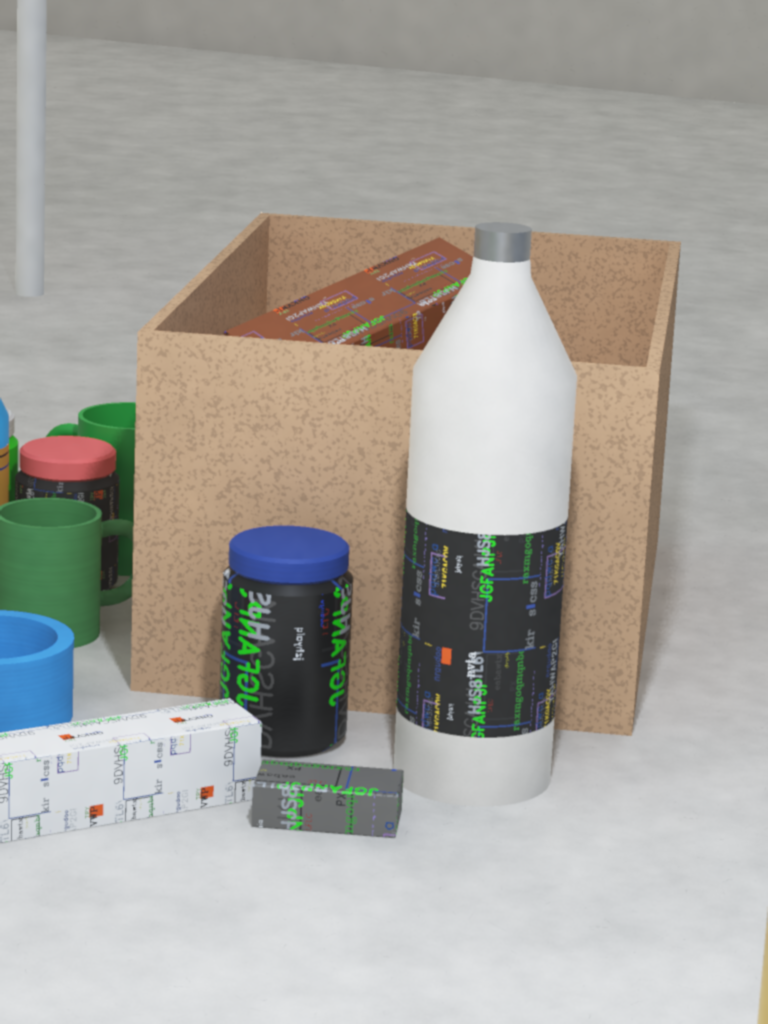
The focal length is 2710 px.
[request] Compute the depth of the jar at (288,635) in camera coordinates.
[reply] about 4.9 feet
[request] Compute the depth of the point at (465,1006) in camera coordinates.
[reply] about 4.1 feet
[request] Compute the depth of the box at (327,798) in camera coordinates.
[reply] about 4.7 feet
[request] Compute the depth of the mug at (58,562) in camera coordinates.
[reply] about 5.5 feet
